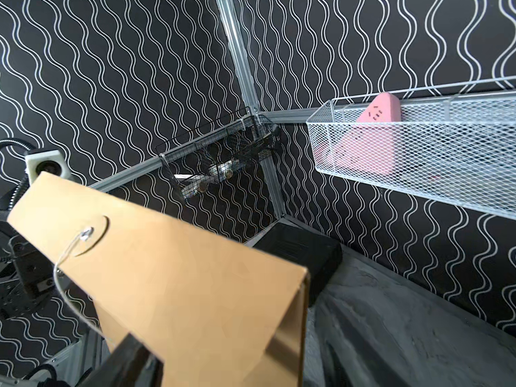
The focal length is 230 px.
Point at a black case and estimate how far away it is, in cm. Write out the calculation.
Pixel: (302, 247)
Endpoints: (276, 223), (329, 279)
Span in pixels = √((329 − 276)² + (279 − 223)²) = 77 px
Actual span ≈ 23.4 cm
Distance from the camera = focal length × actual span ÷ span in pixels = 230 × 23.4 ÷ 77 = 69.9 cm
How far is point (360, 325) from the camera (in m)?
0.496
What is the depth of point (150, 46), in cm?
65.9
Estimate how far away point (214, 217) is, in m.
0.861
